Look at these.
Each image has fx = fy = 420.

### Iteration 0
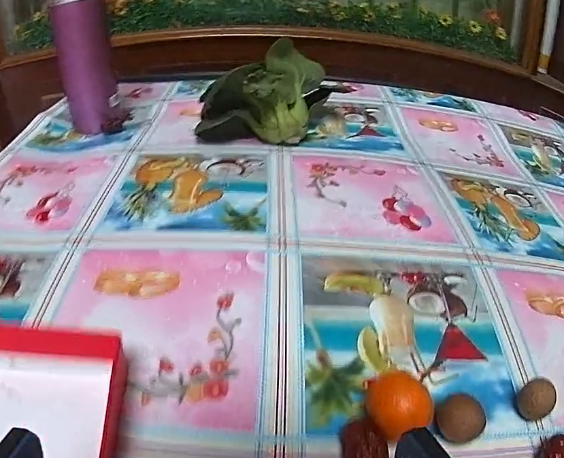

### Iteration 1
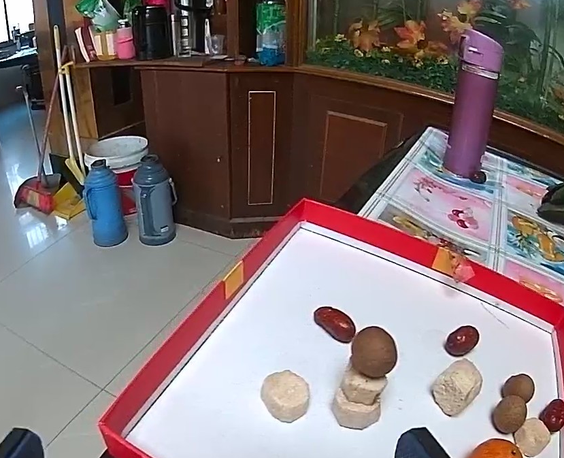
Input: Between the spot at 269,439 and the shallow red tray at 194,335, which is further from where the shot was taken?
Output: The shallow red tray at 194,335.
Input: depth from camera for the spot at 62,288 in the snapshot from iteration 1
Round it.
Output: 1.44 m.
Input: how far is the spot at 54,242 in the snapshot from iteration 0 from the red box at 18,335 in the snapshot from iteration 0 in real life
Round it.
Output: 0.12 m.
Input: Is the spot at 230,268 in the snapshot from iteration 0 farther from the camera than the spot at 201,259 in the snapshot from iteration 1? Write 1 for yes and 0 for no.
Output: 0
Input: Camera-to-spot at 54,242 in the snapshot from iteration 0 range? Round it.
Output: 0.27 m.
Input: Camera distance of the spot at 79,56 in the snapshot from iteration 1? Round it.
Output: 1.68 m.
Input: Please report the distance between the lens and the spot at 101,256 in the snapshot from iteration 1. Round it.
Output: 1.63 m.
